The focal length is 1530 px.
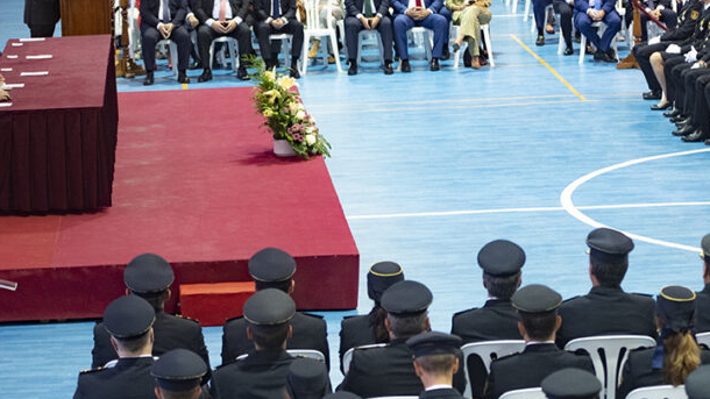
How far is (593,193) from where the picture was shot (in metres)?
12.9

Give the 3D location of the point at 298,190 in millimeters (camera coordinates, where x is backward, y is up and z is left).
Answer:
(-12071, 73, 442)

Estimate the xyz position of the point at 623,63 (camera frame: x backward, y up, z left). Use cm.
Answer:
(-1909, 172, -338)

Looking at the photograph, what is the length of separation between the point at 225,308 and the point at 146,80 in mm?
9089

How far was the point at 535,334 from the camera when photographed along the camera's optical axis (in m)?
6.32

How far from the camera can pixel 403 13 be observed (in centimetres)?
1923

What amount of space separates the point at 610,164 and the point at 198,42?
6479 millimetres

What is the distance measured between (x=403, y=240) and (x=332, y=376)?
287cm

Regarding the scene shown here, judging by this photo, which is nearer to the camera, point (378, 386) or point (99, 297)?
point (378, 386)

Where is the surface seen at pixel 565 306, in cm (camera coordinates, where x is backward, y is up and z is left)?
(-703, -50, -97)

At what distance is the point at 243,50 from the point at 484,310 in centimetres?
1203

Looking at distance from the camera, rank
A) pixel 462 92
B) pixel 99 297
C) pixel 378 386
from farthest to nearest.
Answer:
1. pixel 462 92
2. pixel 99 297
3. pixel 378 386

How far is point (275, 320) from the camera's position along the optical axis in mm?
6366

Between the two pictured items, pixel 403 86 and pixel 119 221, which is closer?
pixel 119 221

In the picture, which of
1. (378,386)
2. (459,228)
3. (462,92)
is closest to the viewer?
(378,386)

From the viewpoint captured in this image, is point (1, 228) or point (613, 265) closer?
point (613, 265)

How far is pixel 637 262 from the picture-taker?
10840 millimetres

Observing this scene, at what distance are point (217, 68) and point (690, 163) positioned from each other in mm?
7697

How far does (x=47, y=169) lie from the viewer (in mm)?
11320

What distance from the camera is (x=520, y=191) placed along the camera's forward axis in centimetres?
1310

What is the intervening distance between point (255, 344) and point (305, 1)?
530 inches

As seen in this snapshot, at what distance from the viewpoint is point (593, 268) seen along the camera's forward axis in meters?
7.19

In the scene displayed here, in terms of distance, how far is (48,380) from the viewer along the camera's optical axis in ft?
29.7
